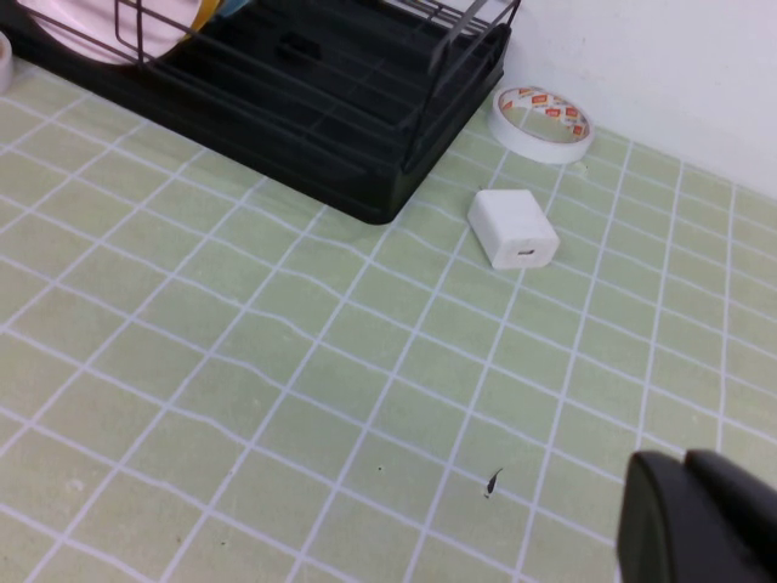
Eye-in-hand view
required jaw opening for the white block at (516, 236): 48 millimeters.
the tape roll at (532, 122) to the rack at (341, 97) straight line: 177 millimeters.
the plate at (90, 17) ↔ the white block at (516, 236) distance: 331 millimeters.
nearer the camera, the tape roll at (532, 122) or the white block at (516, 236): The white block.
